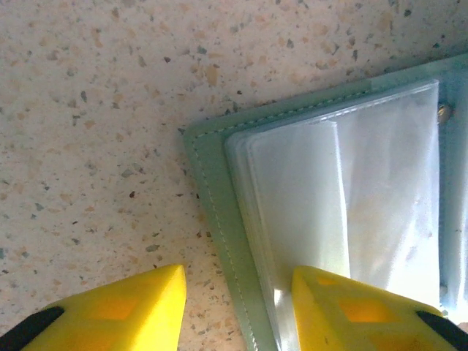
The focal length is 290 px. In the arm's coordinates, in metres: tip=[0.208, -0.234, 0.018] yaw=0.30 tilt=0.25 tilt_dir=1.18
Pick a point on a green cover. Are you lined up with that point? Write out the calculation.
Green cover: at (205, 138)
Where the gripper would land: (234, 264)
Offset right in the image ≈ -0.009 m
Offset up in the image ≈ 0.046 m
Image right, in the arm's axes = (cos(yaw), sin(yaw)) = (cos(0.30), sin(0.30)) = (0.955, 0.296)
Image up, in the arm's axes = (-sin(yaw), cos(yaw)) = (-0.296, 0.955)
Move = offset right * image right + offset up * image up = -0.009 * (0.955, 0.296) + 0.046 * (-0.296, 0.955) = (-0.022, 0.041) m
Goal = tip + move = (0.208, -0.234) + (-0.022, 0.041) = (0.186, -0.193) m
Length of the move = sqrt((-0.022)^2 + 0.041^2) = 0.047 m
Lined up (within 0.02 m)? 0.047 >= 0.02, so no
